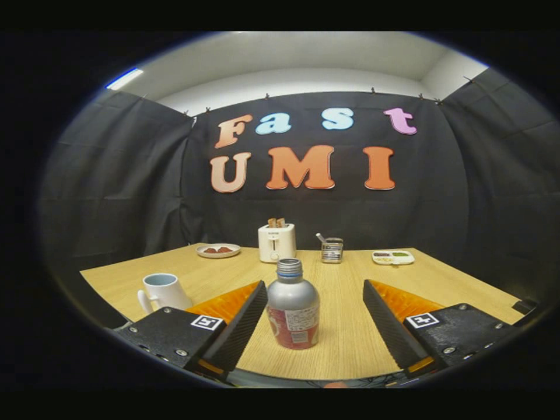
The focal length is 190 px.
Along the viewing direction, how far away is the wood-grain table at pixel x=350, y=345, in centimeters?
20.8
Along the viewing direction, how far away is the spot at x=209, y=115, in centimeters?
126.3
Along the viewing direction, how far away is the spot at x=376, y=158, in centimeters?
86.3
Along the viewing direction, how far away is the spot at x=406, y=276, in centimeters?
44.9
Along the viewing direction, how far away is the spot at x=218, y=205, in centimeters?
117.4
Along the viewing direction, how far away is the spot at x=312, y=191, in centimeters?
97.7
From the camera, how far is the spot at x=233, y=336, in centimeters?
7.1
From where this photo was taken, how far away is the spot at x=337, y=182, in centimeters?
93.2
